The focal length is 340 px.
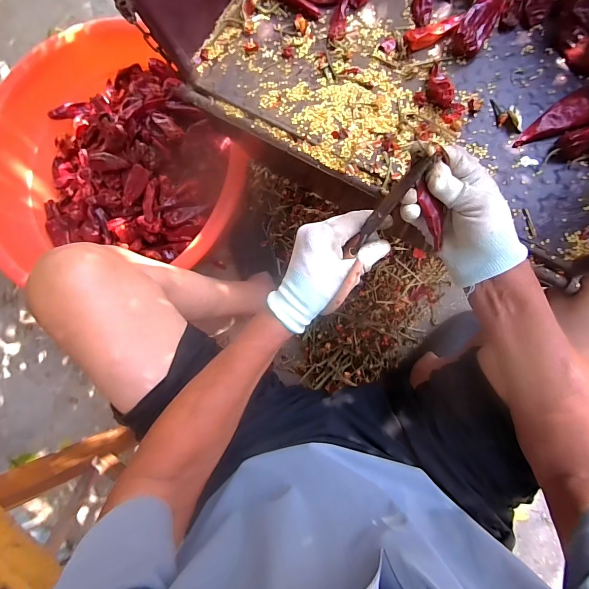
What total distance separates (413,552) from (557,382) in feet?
0.616

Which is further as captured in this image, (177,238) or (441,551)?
(177,238)

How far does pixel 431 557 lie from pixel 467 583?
0.056 m

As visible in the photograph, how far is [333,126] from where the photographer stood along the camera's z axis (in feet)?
1.274

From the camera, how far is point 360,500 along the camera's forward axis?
314mm

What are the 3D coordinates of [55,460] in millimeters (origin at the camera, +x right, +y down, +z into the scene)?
(-375, 259, 597)

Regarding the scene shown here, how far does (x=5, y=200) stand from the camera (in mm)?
771

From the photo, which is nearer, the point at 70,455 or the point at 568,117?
the point at 568,117

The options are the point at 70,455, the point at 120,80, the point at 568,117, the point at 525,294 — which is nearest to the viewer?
the point at 525,294

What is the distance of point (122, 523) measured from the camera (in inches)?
11.50

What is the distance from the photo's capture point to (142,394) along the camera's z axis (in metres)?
0.420

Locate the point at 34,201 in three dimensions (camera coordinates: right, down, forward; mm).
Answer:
(-587, -217, 817)

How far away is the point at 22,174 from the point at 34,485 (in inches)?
25.15

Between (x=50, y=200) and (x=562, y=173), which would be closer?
(x=562, y=173)

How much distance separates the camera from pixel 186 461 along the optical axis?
0.336 metres

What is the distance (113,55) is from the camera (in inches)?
29.20

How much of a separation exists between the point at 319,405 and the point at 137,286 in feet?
0.935

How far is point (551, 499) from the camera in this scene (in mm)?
312

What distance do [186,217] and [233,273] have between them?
0.210 m

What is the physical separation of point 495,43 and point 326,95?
208 mm

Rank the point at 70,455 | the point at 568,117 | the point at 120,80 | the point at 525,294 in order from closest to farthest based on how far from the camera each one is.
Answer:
the point at 525,294, the point at 568,117, the point at 70,455, the point at 120,80

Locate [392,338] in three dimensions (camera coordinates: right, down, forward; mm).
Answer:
(214, 93, 713)

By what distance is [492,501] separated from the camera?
36.0 centimetres
